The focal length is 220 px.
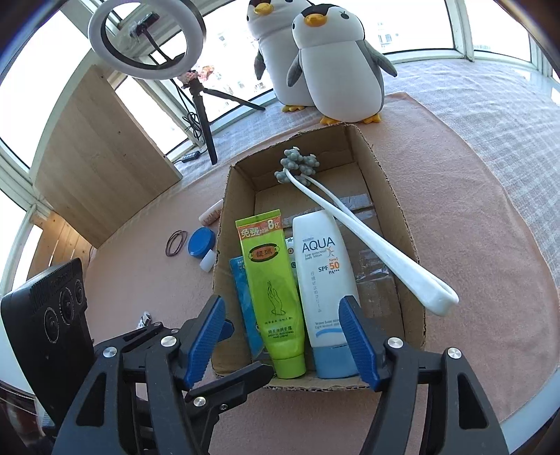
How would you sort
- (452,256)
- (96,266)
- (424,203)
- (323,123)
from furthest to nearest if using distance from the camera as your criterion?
(96,266), (323,123), (424,203), (452,256)

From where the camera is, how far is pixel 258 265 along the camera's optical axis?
0.20 m

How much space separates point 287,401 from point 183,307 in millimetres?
199

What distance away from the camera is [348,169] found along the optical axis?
10.29 inches

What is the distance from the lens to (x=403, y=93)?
0.29 metres

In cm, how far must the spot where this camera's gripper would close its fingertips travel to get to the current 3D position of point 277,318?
6.0

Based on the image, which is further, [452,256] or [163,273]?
[163,273]

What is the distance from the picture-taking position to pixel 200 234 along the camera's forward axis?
32.3 centimetres

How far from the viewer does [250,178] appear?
298mm

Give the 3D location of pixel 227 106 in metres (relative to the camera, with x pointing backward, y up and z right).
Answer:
(-0.496, 0.374, -0.147)

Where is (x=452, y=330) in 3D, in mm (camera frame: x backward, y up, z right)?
(-139, -80, 157)

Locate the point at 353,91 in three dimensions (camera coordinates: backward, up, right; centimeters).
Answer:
(-24.4, 21.8, 10.4)

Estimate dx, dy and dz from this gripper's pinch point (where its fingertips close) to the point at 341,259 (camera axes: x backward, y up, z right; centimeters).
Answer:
(-3.9, 2.3, 4.7)

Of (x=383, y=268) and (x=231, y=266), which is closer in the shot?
(x=383, y=268)

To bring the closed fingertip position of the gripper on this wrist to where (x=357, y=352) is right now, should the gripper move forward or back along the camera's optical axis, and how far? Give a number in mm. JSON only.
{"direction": "back", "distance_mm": 48}

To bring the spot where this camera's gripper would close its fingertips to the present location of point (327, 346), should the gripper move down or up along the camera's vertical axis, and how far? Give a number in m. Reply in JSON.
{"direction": "down", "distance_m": 0.044}

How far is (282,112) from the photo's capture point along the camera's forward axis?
0.42 metres

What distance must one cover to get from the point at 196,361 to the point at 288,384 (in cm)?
9.7

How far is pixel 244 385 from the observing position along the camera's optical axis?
102mm

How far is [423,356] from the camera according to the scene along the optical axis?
0.217 ft

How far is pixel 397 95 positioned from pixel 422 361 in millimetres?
441

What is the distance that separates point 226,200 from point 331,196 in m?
0.12

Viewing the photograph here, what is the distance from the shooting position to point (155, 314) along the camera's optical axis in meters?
0.31

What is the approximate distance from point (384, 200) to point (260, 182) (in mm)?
180

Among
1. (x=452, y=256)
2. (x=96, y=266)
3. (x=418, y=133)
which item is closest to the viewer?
(x=452, y=256)

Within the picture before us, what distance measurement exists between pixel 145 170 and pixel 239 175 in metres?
0.34

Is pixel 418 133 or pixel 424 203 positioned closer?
pixel 424 203
